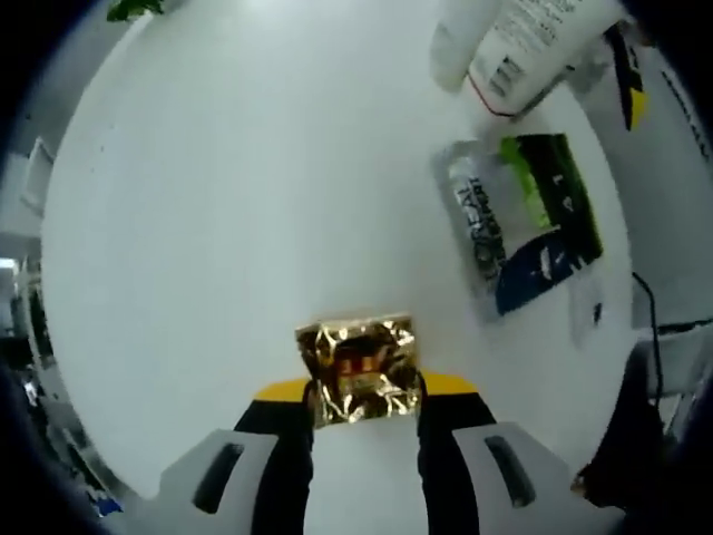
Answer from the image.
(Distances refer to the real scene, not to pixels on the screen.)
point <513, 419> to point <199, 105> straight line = 385 mm
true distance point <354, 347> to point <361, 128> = 133 mm
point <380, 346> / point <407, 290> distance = 38 mm
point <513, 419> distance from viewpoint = 133 mm
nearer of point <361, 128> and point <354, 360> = point <354, 360>
